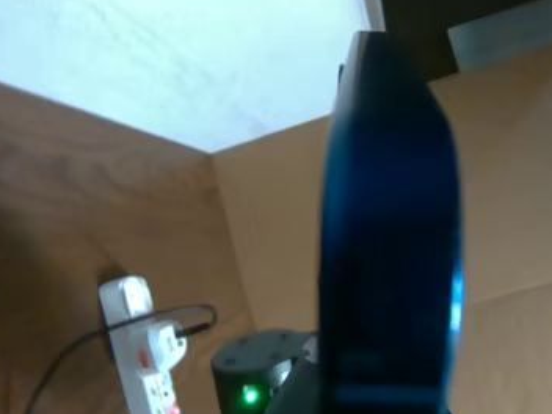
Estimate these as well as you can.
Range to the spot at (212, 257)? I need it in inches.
Around 35.9 inches
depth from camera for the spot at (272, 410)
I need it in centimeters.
Around 7.0 centimeters
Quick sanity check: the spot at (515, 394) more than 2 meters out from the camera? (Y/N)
N
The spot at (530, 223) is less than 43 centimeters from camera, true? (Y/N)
N
